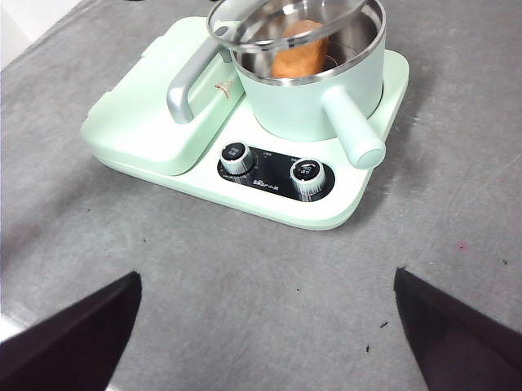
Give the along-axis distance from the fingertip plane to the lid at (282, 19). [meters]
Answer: Still 0.321 meters.
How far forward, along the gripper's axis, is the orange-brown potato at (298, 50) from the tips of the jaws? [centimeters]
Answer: Roughly 28.5 centimeters.
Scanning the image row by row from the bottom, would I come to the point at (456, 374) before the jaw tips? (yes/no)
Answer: Yes.
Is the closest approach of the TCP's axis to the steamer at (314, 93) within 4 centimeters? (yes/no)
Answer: no
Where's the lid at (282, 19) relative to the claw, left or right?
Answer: Pretty sure it's right.
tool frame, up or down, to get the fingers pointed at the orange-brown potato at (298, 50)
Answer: Move up.
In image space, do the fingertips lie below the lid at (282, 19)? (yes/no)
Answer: Yes.
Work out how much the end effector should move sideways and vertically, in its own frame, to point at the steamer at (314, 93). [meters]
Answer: Shift 0.043 meters to the right and 0.036 meters up.
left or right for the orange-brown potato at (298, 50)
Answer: Right, no doubt.
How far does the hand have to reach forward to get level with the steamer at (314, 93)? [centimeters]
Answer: The steamer at (314, 93) is 24.8 centimeters ahead.
